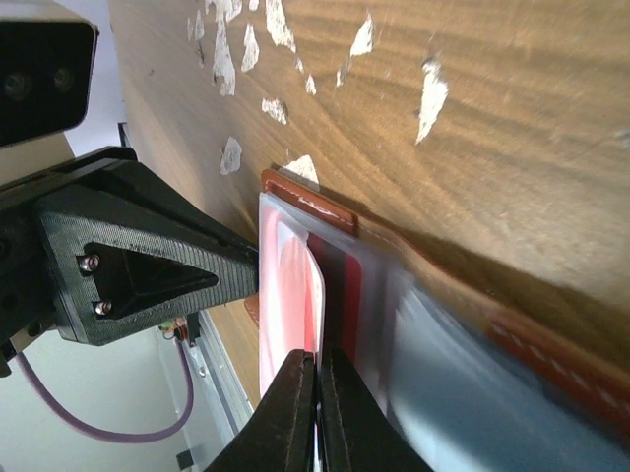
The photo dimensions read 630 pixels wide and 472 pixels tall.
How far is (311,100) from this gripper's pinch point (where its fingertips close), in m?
0.072

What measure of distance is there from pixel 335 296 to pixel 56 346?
0.955 meters

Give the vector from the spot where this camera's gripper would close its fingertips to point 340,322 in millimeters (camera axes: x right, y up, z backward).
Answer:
(6, 10, -10)

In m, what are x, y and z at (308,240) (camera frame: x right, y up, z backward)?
(-0.002, -0.001, -0.109)

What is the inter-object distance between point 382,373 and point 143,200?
0.118m

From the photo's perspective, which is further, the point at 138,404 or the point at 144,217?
the point at 138,404

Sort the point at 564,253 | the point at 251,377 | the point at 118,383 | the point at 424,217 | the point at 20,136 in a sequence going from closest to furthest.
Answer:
the point at 564,253
the point at 424,217
the point at 20,136
the point at 251,377
the point at 118,383

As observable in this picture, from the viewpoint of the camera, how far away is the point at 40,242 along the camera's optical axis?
13.6 centimetres

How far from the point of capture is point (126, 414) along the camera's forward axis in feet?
2.860

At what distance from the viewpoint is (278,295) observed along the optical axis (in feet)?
0.407

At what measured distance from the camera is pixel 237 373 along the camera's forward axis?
256mm

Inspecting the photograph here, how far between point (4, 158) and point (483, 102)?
0.536ft

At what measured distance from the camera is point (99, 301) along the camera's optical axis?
0.488 ft

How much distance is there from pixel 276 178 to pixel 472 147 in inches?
3.11

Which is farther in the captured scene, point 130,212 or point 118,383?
point 118,383

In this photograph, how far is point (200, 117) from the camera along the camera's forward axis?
20.9cm

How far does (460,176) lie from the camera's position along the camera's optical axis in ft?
0.226

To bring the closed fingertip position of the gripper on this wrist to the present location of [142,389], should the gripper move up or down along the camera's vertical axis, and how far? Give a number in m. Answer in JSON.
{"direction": "down", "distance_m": 0.322}

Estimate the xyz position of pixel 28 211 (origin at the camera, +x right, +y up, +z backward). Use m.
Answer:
(-0.099, 0.009, -0.130)

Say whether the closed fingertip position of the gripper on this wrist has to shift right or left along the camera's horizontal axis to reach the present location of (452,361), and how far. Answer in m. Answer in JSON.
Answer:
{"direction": "right", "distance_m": 0.026}

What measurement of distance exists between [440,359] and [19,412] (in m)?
0.992

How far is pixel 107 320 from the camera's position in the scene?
151 millimetres

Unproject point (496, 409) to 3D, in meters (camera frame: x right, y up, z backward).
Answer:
(0.032, -0.031, -0.068)

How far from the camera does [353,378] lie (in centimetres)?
7.5

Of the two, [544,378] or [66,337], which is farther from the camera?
[66,337]

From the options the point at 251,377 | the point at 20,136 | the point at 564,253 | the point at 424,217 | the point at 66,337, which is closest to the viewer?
the point at 564,253

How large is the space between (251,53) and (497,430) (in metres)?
0.132
